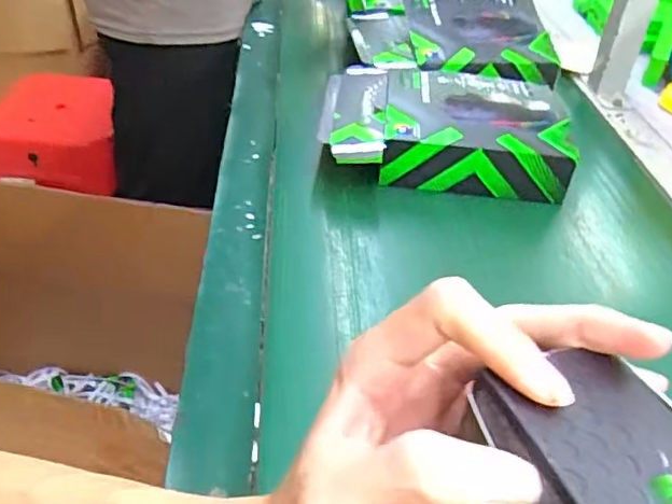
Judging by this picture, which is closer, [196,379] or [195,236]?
[196,379]

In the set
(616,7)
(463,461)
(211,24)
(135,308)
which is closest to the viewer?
(463,461)

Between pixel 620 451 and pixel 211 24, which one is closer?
pixel 620 451

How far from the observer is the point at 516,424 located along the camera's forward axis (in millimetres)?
167

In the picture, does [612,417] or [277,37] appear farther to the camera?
[277,37]

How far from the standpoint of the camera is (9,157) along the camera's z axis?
45.28 inches

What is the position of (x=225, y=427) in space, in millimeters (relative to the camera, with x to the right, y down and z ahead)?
(-70, 111, 380)

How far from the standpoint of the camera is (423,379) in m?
0.210

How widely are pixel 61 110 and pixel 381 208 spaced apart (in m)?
0.919

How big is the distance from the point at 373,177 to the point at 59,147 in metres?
0.791

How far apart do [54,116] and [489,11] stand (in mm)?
893

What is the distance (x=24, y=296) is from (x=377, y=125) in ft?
2.371

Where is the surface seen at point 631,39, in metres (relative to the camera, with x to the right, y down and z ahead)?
(0.356, -0.256, 0.716)

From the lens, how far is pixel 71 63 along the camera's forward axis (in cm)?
188.3

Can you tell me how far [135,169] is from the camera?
45.40 inches

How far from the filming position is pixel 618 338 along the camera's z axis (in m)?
0.186

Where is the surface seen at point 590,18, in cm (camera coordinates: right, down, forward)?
(42.9, -39.3, 100.2)

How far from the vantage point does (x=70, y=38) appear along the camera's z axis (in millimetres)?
1815

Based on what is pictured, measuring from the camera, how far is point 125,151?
1126mm

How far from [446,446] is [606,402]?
0.056 m

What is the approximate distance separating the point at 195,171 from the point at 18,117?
37.6 cm

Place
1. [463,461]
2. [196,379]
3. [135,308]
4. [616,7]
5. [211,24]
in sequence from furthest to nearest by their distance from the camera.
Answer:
[135,308] → [211,24] → [616,7] → [196,379] → [463,461]

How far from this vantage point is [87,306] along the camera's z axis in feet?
3.365
